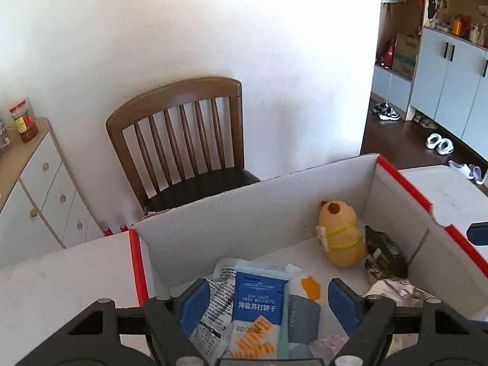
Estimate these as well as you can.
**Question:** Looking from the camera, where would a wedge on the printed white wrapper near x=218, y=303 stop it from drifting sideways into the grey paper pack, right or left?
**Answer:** right

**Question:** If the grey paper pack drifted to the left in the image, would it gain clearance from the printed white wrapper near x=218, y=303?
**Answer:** no

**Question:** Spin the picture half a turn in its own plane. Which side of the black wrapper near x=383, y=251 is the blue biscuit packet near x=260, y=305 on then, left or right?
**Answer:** right

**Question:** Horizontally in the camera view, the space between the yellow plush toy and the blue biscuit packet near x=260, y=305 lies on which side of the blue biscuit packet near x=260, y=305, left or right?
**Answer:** right

